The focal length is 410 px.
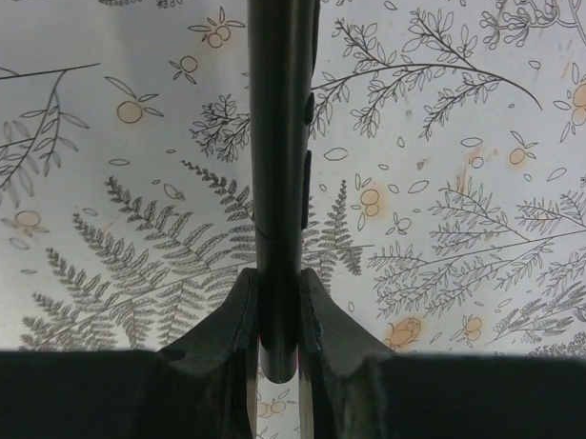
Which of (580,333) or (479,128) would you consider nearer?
(479,128)

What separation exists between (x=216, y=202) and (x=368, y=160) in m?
0.068

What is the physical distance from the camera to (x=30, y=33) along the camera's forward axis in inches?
5.21

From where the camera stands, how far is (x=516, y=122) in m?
0.196

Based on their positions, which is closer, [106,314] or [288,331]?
[288,331]

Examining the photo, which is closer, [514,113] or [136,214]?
[136,214]

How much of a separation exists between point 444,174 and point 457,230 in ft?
0.107

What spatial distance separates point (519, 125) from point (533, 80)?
2.0 centimetres

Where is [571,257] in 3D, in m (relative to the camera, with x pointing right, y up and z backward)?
(0.160, -0.022, -0.239)

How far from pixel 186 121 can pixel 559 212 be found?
199 millimetres

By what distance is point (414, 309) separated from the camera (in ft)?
0.722

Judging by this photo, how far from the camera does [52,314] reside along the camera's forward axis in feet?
0.546

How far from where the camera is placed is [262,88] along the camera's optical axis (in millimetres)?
84

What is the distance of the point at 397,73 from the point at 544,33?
0.236ft

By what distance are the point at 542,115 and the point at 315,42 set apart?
0.121m

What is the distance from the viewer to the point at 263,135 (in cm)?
8.9

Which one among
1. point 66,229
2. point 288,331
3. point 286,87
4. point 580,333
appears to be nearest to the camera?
point 286,87

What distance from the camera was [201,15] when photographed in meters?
0.145

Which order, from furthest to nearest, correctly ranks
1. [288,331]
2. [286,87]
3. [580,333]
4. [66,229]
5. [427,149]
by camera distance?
1. [580,333]
2. [427,149]
3. [66,229]
4. [288,331]
5. [286,87]

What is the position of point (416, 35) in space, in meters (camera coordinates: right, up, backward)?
(0.050, 0.074, -0.169)

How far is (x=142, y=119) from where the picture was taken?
151 millimetres

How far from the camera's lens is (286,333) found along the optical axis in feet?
0.394

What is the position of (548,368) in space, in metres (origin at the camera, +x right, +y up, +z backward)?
(0.020, -0.012, -0.033)
